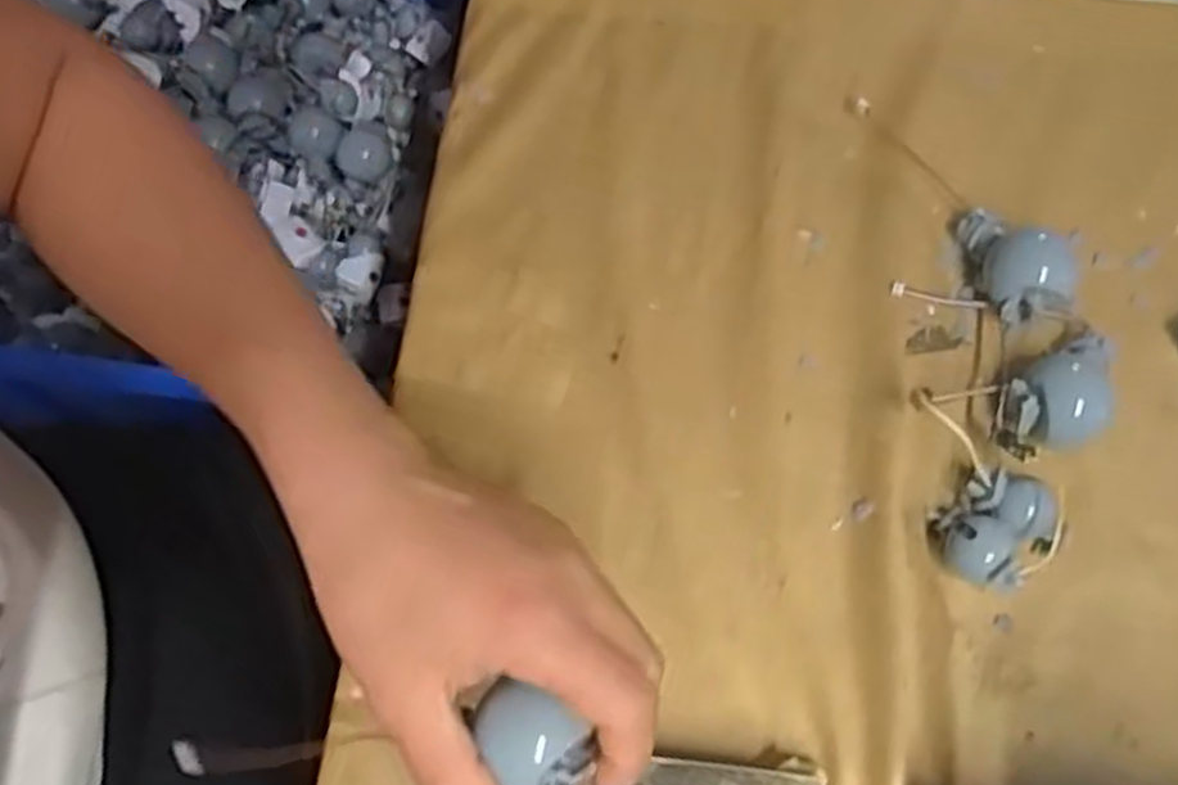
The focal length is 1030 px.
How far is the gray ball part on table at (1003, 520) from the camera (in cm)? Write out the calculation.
Edges: (926, 528), (1062, 528)
Actual size ≈ 5.0 cm
Size in pixels = 1062 − 926 = 136 px
Depth = focal length × actual size ÷ size in pixels = 1030 × 5.0 ÷ 136 = 37.9 cm
